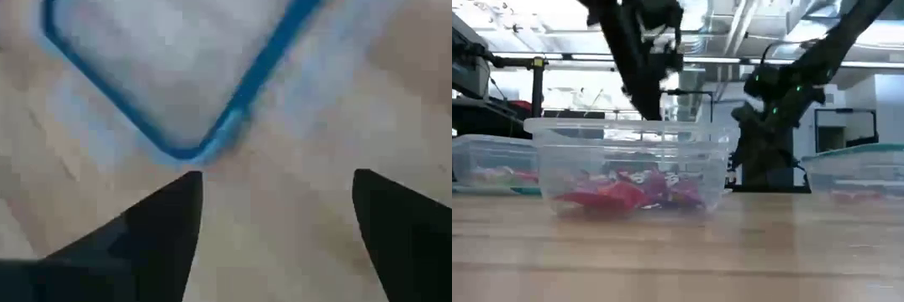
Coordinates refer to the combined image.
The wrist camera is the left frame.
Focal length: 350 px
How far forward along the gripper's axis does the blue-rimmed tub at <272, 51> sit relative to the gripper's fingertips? I'd say 68 mm.
